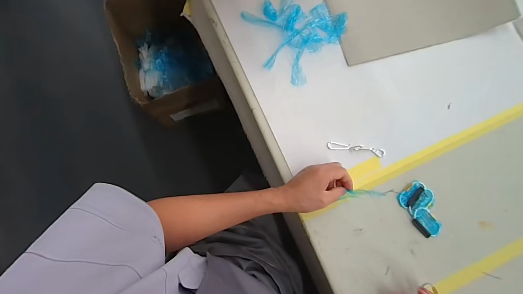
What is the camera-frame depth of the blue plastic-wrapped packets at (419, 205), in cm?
48.2
